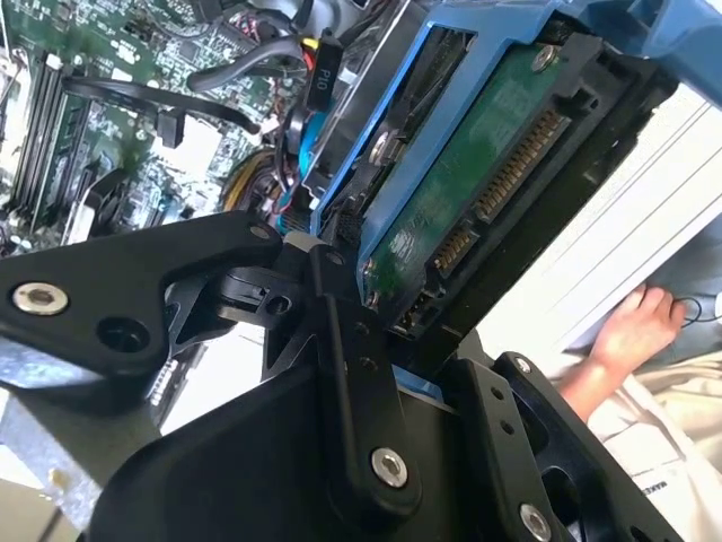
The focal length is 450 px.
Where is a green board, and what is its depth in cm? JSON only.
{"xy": [514, 90], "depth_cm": 9.4}
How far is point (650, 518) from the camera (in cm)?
8.4
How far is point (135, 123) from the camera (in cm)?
35.0
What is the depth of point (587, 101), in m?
0.079
